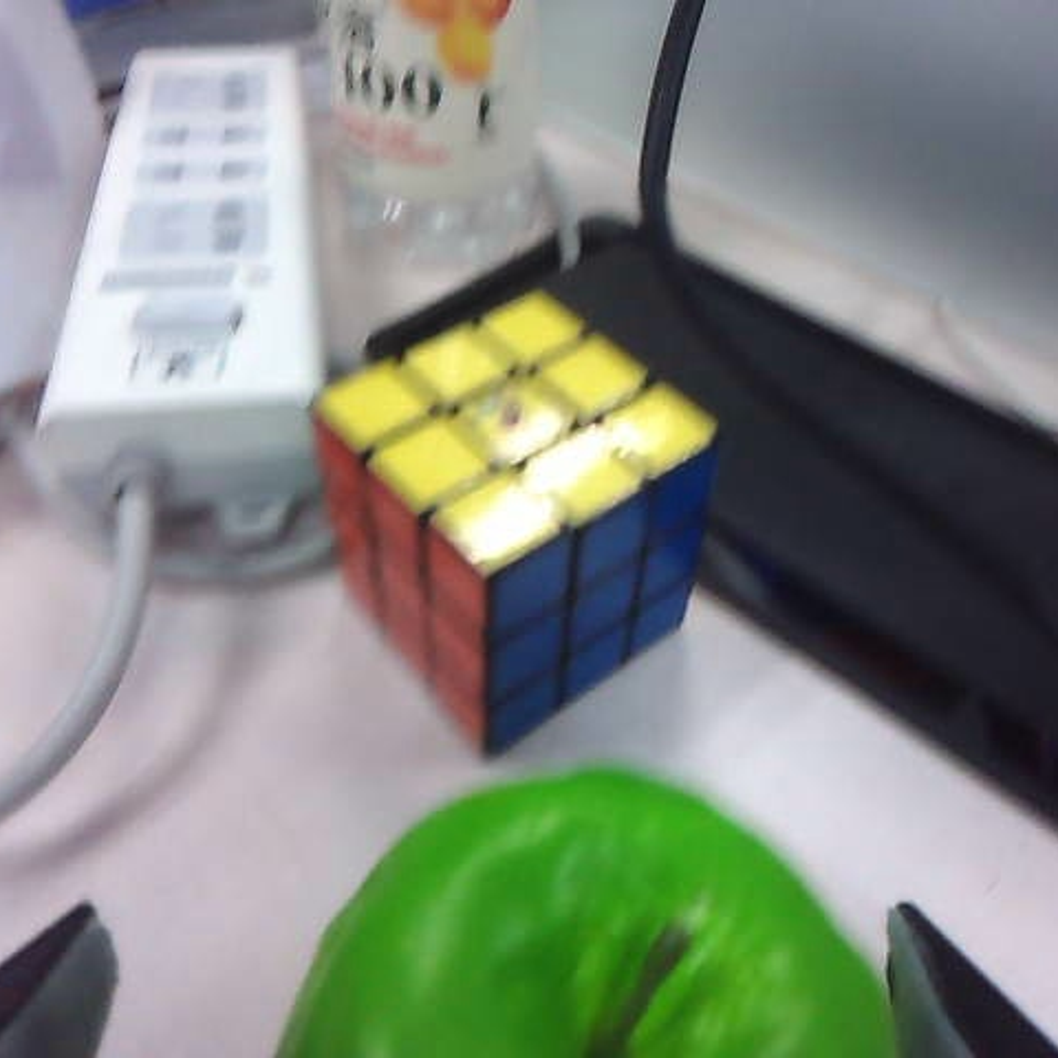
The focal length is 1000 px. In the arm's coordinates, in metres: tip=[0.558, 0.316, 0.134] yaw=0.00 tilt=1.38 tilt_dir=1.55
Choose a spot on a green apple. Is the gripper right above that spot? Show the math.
Green apple: at (585, 913)
Where the gripper would land: (495, 1008)
Error right in the picture: about 0.009 m
Error up in the picture: about 0.011 m
Picture right, in the arm's axes = (cos(yaw), sin(yaw)) = (cos(0.00), sin(0.00)) = (1.000, 0.000)
Picture up, in the arm's axes = (-sin(yaw), cos(yaw)) = (0.000, 1.000)
Move = error right * picture right + error up * picture up = 0.009 * (1.000, 0.000) + 0.011 * (0.000, 1.000) = (0.009, 0.011) m
Goal = tip + move = (0.558, 0.316) + (0.009, 0.011) = (0.567, 0.327) m
Distance to move = sqrt(0.009^2 + 0.011^2) = 0.014 m
Lined up (within 0.02 m)? 0.014 < 0.02, so yes
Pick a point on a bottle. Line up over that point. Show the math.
Bottle: at (433, 76)
Where the gripper would land: (495, 1008)
Error right in the picture: about -0.039 m
Error up in the picture: about 0.244 m
Picture right, in the arm's axes = (cos(yaw), sin(yaw)) = (cos(0.00), sin(0.00)) = (1.000, 0.000)
Picture up, in the arm's axes = (-sin(yaw), cos(yaw)) = (0.000, 1.000)
Move = error right * picture right + error up * picture up = -0.039 * (1.000, 0.000) + 0.244 * (0.000, 1.000) = (-0.039, 0.244) m
Goal = tip + move = (0.558, 0.316) + (-0.039, 0.244) = (0.519, 0.560) m
Distance to move = sqrt((-0.039)^2 + 0.244^2) = 0.247 m
Lined up before the move (within 0.02 m)? 0.247 >= 0.02, so no
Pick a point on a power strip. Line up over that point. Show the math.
Power strip: at (188, 364)
Where the gripper would land: (495, 1008)
Error right in the picture: about -0.078 m
Error up in the picture: about 0.135 m
Picture right, in the arm's axes = (cos(yaw), sin(yaw)) = (cos(0.00), sin(0.00)) = (1.000, 0.000)
Picture up, in the arm's axes = (-sin(yaw), cos(yaw)) = (0.000, 1.000)
Move = error right * picture right + error up * picture up = -0.078 * (1.000, 0.000) + 0.135 * (0.000, 1.000) = (-0.078, 0.135) m
Goal = tip + move = (0.558, 0.316) + (-0.078, 0.135) = (0.480, 0.451) m
Distance to move = sqrt((-0.078)^2 + 0.135^2) = 0.156 m
Lined up before the move (within 0.02 m)? 0.156 >= 0.02, so no
